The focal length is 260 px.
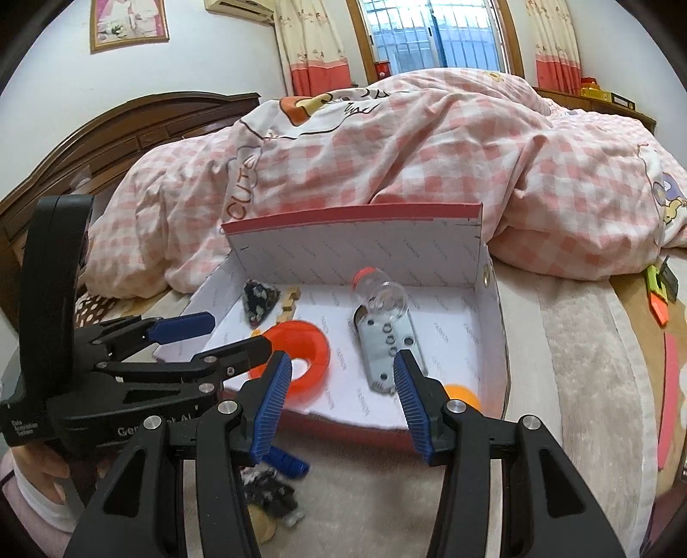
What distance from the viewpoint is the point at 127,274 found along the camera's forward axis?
0.360 meters

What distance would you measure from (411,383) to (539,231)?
0.705 feet

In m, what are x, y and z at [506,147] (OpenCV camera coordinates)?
(0.160, -0.139, 0.197)

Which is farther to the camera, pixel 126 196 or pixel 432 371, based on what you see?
pixel 126 196

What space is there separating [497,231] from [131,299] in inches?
25.15

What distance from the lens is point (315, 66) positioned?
1.780 meters

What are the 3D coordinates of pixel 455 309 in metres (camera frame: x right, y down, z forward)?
(0.102, 0.019, 0.225)

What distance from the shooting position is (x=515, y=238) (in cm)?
22.5

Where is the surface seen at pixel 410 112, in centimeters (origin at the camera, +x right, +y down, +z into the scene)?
(7.0, -18.5, 22.6)

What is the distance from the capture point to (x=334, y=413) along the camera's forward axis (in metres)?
0.178

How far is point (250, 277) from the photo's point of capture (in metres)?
0.326

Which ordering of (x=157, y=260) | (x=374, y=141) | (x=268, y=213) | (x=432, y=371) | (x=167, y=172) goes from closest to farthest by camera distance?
1. (x=432, y=371)
2. (x=374, y=141)
3. (x=268, y=213)
4. (x=167, y=172)
5. (x=157, y=260)

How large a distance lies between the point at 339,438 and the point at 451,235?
0.591ft

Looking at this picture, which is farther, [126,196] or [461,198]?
[126,196]

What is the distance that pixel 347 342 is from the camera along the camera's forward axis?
0.741 ft

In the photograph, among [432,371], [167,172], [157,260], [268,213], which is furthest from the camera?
[157,260]

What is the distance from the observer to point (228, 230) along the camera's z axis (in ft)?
0.917

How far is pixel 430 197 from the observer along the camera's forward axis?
0.718 feet

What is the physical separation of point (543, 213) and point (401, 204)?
136 millimetres

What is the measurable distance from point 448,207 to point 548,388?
6.47 inches

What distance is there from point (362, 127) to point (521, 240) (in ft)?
0.668

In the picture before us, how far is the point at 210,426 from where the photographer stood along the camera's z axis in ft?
0.205

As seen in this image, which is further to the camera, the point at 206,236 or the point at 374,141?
the point at 206,236
